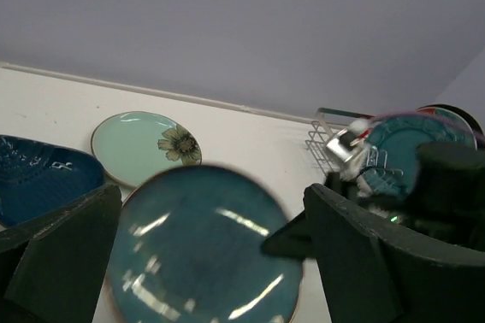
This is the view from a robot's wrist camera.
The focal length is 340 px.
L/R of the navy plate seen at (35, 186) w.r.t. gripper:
left
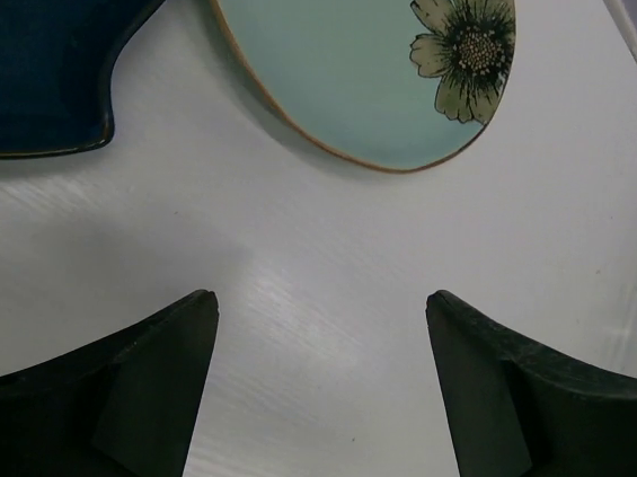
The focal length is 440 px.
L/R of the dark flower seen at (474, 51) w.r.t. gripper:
right
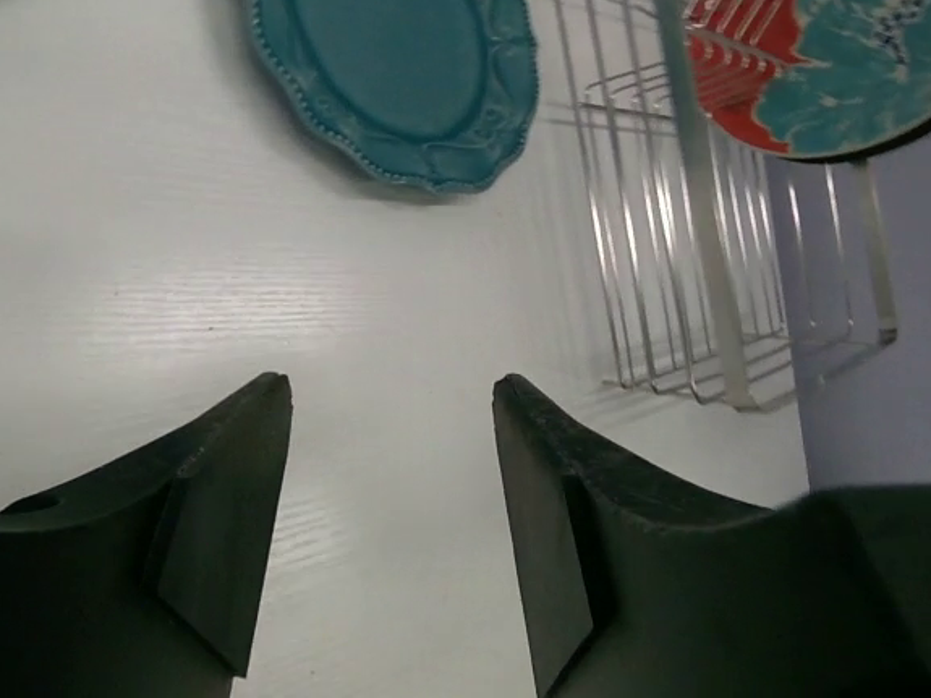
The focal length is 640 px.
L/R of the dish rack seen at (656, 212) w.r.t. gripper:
right
